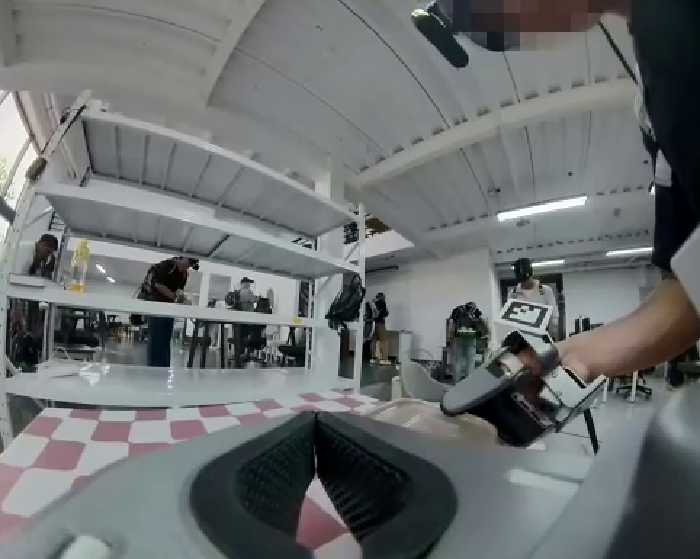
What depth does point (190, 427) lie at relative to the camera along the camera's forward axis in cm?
28.6

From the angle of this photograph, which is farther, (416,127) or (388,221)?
(388,221)

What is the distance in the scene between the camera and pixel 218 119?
160.3 cm

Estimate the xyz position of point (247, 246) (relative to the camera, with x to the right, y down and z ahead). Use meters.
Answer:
(-0.615, -0.216, 1.241)

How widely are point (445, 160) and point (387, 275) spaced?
10.938 feet

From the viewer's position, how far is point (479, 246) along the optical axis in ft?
15.05

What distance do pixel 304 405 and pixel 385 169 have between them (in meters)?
2.72

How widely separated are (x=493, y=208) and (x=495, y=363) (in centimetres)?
407.8

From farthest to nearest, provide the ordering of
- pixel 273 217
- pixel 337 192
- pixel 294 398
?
pixel 337 192
pixel 273 217
pixel 294 398

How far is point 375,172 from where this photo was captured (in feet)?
8.77

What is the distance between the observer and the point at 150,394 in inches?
23.97

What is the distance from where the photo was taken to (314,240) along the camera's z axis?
2.30m

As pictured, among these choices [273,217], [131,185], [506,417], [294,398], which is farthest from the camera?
[273,217]

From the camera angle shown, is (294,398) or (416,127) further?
(416,127)

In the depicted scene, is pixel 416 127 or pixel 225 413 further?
pixel 416 127

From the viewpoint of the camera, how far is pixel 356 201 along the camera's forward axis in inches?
123.25

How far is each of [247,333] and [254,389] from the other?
2658 mm

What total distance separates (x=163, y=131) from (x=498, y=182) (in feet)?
11.94

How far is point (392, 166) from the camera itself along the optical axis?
8.262ft

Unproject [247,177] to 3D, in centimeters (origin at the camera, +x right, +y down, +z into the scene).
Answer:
(-63.6, -67.6, 127.0)

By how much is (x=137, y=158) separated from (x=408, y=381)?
2.18m

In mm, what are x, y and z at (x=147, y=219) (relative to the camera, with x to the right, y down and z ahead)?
(-1008, -341, 827)

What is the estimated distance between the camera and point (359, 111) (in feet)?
6.38
